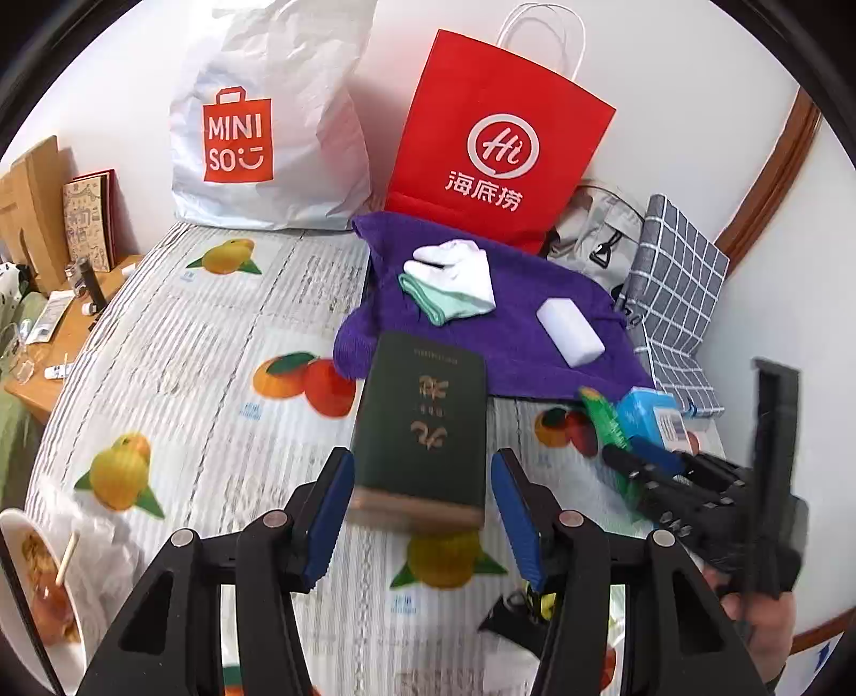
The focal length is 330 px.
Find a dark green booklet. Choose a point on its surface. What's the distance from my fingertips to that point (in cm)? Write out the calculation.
Where the fingertips would meet: at (422, 457), depth ≈ 13.1 cm
Dark green booklet: at (417, 448), depth ≈ 17.6 cm
Ahead = object depth − fingertip depth = 17.6 − 13.1 = 4.5 cm
Right of the fingertips ≈ -0.3 cm
Down from the fingertips ≈ 0.7 cm
Distance = √(ahead² + right² + down²) = √(4.5² + (-0.3)² + 0.7²) = 4.6 cm
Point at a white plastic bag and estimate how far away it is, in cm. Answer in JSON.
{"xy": [268, 146], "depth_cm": 22.5}
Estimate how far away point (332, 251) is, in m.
0.34
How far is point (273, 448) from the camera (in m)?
0.21
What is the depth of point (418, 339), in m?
0.22
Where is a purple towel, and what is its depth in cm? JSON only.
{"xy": [524, 363], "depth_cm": 27.9}
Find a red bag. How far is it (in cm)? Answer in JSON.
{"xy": [501, 138], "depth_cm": 29.8}
